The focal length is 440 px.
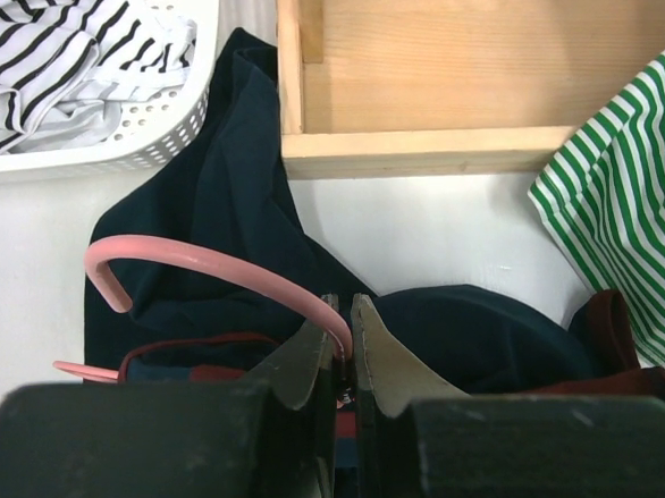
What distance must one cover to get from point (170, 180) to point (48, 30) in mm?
160

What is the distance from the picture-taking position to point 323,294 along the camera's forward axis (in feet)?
1.01

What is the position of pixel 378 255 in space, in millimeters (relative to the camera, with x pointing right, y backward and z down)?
(34, -331, 5)

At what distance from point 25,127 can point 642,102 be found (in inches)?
16.29

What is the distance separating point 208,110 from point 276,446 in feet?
1.09

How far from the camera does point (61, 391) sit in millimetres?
35

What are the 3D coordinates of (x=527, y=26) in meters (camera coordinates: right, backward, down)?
(0.160, -0.358, -0.183)

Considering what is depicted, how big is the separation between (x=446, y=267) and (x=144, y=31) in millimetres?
297

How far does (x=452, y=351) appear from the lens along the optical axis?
0.26 meters

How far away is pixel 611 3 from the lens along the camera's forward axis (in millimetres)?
361

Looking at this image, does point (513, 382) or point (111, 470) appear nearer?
point (111, 470)

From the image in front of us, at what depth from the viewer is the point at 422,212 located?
33.7 centimetres

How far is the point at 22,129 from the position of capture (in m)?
0.31

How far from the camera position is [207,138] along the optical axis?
326 mm

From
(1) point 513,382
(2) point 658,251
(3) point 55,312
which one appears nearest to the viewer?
(1) point 513,382

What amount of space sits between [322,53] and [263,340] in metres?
0.22

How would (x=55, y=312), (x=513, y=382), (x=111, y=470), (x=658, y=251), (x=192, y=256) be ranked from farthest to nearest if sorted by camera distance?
(x=55, y=312), (x=658, y=251), (x=513, y=382), (x=192, y=256), (x=111, y=470)

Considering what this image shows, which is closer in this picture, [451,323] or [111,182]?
[451,323]

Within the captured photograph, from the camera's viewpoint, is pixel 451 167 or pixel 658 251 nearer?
pixel 658 251

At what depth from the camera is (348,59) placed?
1.152 feet

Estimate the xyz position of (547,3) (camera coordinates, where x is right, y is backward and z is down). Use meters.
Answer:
(0.179, -0.361, -0.204)

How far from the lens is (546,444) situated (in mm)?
31

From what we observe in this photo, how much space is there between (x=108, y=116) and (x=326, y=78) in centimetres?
16.6
